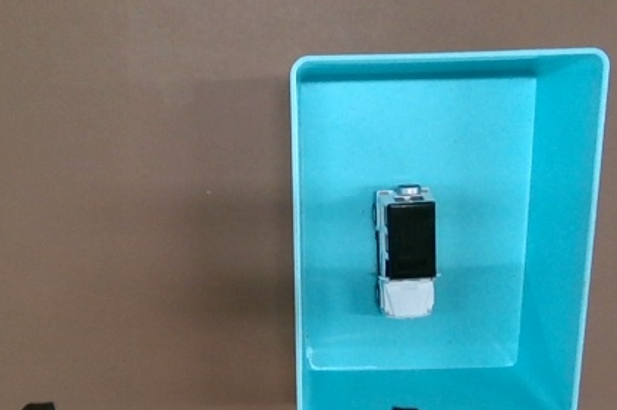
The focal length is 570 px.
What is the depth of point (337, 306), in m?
0.575
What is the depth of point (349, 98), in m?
0.532
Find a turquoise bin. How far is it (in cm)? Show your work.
Position in the image: (491, 129)
Endpoints: (295, 244), (592, 238)
Size in the image = sqrt((592 - 295)^2 + (244 - 238)^2) = 297 px
Real size ≈ 25.8 cm
Depth = focal length * real size / size in the image = 570 * 25.8 / 297 = 49.5 cm
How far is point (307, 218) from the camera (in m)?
0.557
